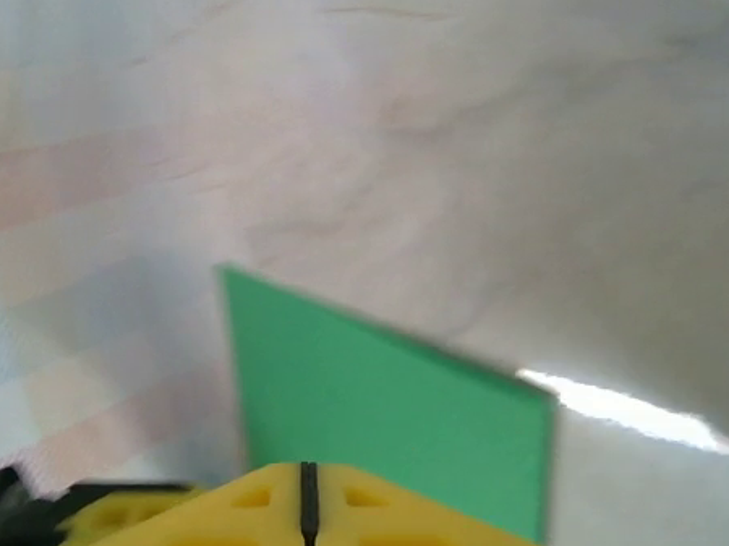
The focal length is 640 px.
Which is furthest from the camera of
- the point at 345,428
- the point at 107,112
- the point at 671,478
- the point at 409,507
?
the point at 107,112

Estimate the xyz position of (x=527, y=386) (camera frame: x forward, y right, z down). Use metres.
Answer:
(0.110, 0.027, 0.019)

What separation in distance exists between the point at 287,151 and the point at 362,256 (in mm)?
27

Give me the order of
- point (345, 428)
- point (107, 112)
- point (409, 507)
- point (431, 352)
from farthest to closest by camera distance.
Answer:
1. point (107, 112)
2. point (345, 428)
3. point (431, 352)
4. point (409, 507)

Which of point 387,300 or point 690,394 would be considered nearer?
point 690,394

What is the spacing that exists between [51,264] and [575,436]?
238mm

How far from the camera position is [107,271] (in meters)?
0.224

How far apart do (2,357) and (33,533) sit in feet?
0.893

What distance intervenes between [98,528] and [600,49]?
7.02 inches

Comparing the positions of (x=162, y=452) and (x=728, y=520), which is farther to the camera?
(x=162, y=452)

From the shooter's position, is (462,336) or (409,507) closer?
(409,507)

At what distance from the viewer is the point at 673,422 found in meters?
0.094

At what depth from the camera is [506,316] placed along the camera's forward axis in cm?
10.8

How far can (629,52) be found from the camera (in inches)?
3.20

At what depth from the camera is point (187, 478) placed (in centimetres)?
23.6

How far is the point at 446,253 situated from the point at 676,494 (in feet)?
0.163

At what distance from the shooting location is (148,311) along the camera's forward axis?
8.31 inches

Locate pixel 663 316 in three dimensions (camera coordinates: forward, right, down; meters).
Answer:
(0.090, 0.040, 0.006)

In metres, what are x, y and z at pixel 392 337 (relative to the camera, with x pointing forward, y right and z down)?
(0.129, 0.005, 0.013)

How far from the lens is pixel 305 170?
5.13 inches

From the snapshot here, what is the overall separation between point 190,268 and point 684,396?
129mm

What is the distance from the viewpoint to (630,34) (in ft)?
0.263

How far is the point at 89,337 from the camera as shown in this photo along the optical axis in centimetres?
26.4
